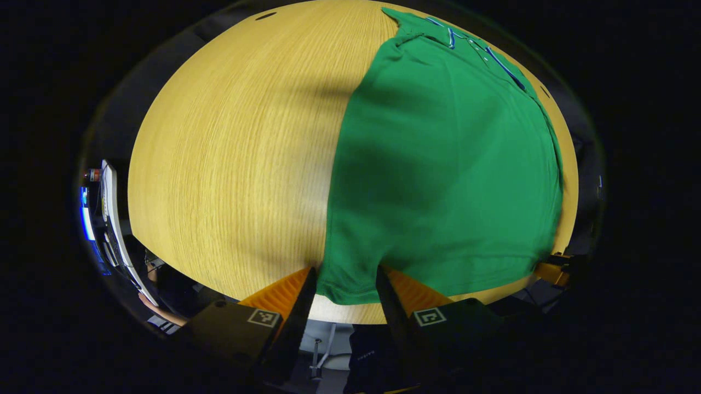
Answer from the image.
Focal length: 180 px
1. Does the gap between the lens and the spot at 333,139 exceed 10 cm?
yes
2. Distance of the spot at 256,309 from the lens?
approx. 6.4 cm
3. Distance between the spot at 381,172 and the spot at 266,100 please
approx. 13.0 cm
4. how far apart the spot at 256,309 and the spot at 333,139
approx. 14.1 cm
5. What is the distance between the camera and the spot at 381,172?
approx. 13.5 cm
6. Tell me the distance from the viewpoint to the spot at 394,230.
approx. 14.1 cm
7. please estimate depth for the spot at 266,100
approx. 12.3 cm
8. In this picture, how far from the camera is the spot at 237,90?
approx. 11.9 cm
